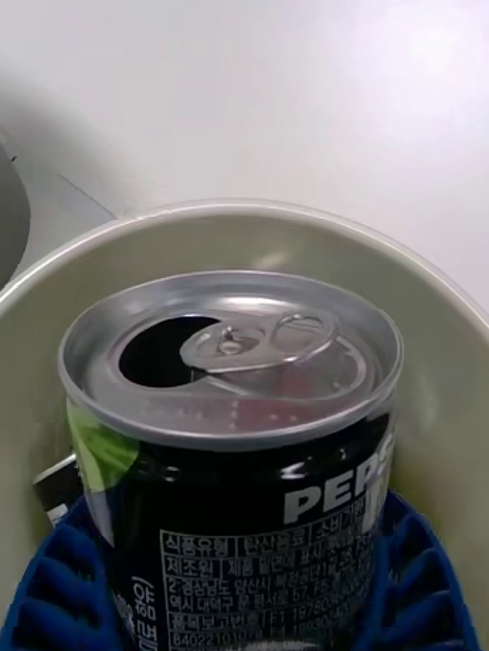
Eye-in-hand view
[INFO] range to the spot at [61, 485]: 229 mm.
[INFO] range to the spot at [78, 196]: 429 mm.
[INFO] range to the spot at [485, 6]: 475 mm.
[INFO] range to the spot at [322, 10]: 470 mm.
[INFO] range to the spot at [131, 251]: 195 mm.
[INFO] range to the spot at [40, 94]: 447 mm.
